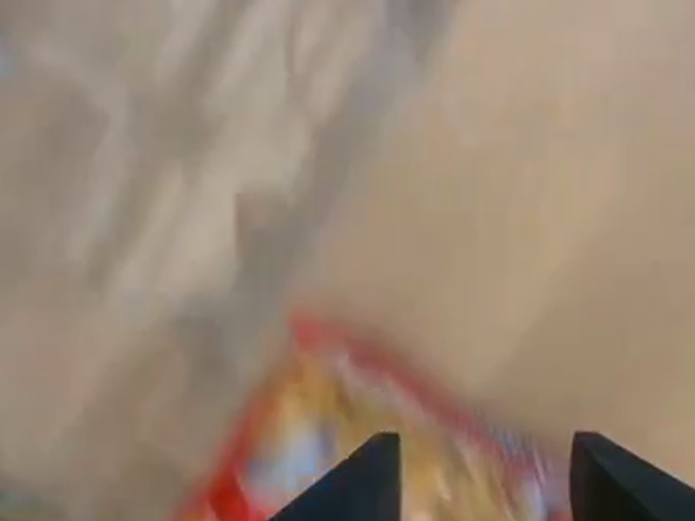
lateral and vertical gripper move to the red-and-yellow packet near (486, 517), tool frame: right: 12 mm, down: 81 mm
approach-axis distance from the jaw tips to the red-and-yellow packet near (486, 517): 101 mm
